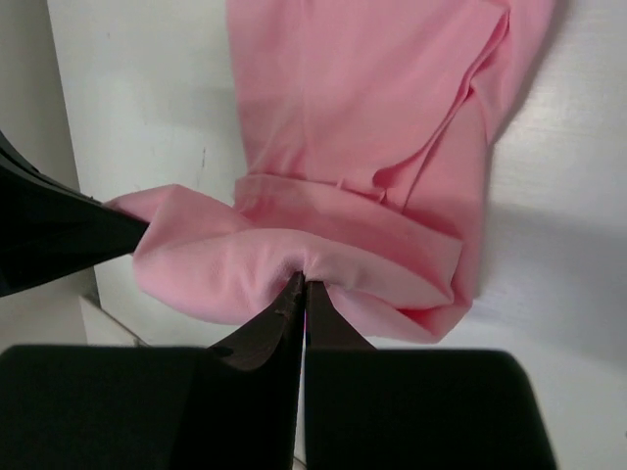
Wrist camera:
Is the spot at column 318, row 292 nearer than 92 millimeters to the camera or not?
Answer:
No.
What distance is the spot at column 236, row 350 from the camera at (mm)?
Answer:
Approximately 77 millimeters.
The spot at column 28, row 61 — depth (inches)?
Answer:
That's 21.3 inches.
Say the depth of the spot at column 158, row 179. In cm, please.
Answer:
Close to 43.2 centimeters.
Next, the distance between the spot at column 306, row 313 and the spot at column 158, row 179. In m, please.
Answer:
About 0.384 meters, straight-line.
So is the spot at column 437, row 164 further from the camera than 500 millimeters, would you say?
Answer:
No.
